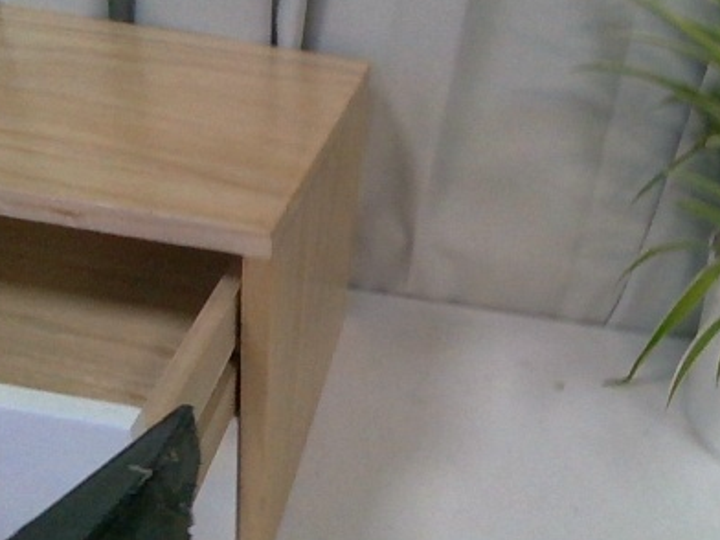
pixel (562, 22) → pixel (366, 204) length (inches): 8.0
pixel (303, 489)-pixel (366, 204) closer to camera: pixel (303, 489)
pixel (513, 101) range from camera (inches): 21.0
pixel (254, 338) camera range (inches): 11.8
